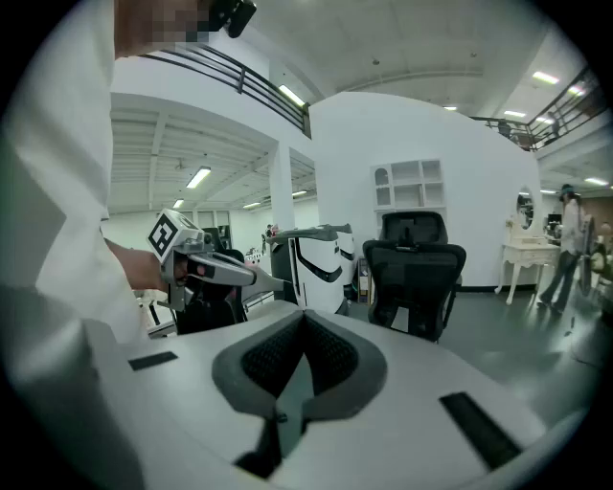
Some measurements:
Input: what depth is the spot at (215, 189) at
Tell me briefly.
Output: About 381 centimetres.
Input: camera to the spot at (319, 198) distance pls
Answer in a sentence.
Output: I'd estimate 262 centimetres.
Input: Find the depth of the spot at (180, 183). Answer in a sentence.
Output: Its depth is about 270 centimetres.
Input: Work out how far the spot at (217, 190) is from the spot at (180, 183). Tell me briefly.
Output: Just about 113 centimetres.
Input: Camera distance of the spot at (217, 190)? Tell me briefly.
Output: Maybe 373 centimetres.
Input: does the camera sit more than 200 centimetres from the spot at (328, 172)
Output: Yes.
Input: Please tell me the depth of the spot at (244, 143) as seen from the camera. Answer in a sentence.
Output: I'd estimate 201 centimetres.
